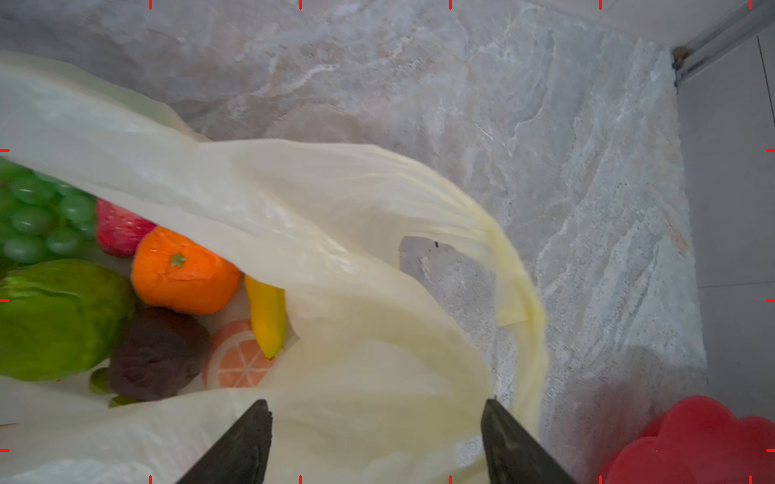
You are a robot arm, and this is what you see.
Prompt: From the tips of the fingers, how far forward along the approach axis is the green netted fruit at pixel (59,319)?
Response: 7.5 centimeters from the fingertips.

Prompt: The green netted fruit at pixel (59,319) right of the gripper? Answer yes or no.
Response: no

